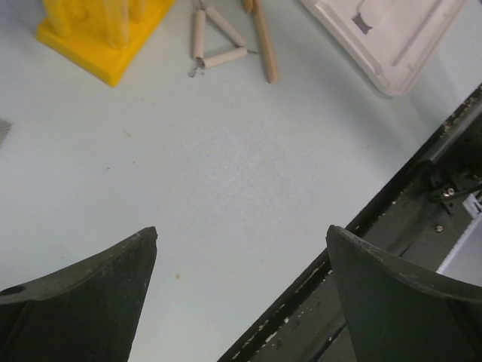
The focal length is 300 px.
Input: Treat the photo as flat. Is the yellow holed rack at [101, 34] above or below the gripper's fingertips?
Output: above
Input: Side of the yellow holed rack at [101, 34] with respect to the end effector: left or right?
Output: left
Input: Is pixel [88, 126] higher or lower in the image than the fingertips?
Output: higher
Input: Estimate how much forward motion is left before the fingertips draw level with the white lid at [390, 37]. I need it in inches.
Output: approx. 13.6 in
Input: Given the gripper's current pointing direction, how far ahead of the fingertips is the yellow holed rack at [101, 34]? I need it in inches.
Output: approx. 8.0 in
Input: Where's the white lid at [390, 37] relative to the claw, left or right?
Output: right
